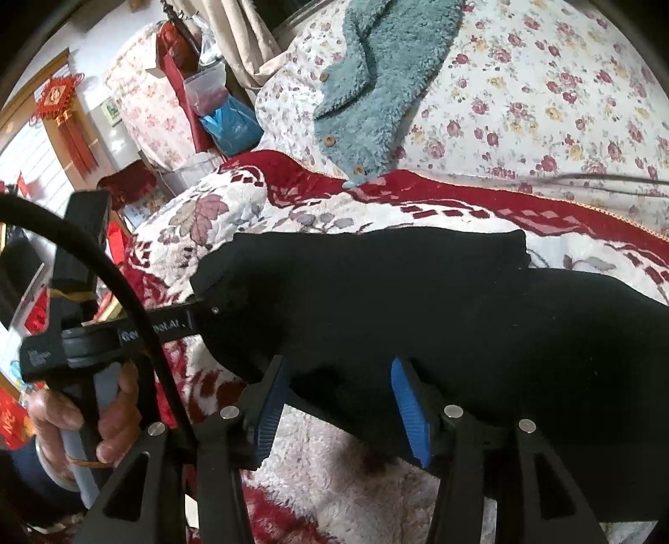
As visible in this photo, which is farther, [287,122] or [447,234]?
[287,122]

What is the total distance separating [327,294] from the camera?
0.172m

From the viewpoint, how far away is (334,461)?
116 mm

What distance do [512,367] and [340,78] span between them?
59.3 centimetres

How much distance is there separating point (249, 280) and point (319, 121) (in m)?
0.484

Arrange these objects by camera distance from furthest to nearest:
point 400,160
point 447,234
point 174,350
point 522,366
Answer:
point 400,160
point 174,350
point 447,234
point 522,366

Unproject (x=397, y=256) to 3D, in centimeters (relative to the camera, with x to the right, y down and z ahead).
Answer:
(3.9, -2.6, 16.2)

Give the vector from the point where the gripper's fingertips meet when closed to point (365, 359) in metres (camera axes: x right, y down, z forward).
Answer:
(0.014, -0.004, 0.003)

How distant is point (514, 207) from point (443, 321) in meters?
0.224

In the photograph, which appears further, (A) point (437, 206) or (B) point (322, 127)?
(B) point (322, 127)

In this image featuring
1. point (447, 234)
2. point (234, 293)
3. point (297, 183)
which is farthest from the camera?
point (297, 183)

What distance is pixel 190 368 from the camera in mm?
221

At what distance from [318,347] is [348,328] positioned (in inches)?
0.83

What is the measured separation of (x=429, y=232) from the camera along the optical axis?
6.46 inches

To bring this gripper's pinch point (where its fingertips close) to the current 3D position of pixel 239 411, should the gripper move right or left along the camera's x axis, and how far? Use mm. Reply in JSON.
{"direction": "left", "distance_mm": 33}

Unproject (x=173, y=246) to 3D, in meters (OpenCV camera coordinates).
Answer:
(-0.345, -0.106, 0.460)

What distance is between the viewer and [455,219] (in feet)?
0.792

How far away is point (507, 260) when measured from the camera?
0.121m

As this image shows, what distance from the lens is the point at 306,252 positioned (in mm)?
206

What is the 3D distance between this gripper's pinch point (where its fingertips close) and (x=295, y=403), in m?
0.040

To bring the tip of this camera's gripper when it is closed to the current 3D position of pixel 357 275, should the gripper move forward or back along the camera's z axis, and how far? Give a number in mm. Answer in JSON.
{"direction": "forward", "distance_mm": 40}

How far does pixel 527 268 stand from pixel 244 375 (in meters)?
0.195

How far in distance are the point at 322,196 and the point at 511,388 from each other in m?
0.438

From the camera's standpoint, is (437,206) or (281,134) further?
(281,134)

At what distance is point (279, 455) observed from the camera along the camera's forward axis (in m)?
0.128

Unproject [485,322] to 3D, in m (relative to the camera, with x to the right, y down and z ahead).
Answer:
(0.072, 0.012, 0.110)

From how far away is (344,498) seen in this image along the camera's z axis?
0.099 metres
